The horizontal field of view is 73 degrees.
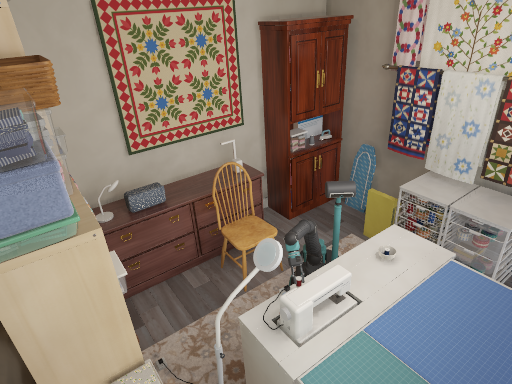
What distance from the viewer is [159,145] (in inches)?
126.88

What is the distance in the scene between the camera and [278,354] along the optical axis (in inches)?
65.73

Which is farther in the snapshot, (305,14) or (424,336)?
(305,14)

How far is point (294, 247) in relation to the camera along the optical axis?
6.252ft

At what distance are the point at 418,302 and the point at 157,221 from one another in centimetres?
209.6

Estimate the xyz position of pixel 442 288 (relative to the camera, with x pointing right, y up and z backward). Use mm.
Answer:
(1071, -554, -1982)

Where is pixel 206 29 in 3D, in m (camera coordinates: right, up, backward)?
(-0.444, 1.458, -3.096)

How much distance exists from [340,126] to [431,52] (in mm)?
1268

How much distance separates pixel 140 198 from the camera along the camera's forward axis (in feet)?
9.56

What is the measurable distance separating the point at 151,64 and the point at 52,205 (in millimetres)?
2115

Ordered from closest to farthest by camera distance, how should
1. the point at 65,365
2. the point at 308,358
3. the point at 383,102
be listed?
the point at 65,365 < the point at 308,358 < the point at 383,102

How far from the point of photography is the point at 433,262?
2.18m

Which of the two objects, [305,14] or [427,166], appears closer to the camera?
[427,166]

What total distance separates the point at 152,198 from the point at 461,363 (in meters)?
2.42

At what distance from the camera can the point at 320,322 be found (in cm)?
182.3

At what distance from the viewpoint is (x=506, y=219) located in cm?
259.8

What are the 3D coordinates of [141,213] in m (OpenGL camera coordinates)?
(-0.977, -0.183, -2.942)

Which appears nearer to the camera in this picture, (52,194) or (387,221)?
(52,194)

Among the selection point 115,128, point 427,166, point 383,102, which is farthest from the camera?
point 383,102

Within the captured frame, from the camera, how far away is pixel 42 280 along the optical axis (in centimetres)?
121.6

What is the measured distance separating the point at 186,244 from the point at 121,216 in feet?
2.17

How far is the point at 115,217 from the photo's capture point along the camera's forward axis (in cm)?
290.8

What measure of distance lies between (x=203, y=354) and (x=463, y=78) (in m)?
2.92
